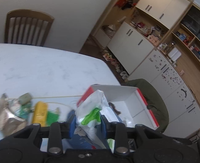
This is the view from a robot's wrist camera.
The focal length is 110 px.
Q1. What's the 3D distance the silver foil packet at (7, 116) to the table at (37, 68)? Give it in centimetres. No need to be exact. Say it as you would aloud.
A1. Twenty-five centimetres.

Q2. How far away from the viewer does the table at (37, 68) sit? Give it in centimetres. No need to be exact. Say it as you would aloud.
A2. Forty centimetres.

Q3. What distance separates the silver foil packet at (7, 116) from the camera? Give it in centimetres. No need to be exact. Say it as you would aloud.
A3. Eighteen centimetres.

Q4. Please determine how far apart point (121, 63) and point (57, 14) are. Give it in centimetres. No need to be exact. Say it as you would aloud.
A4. One hundred eighty-five centimetres.

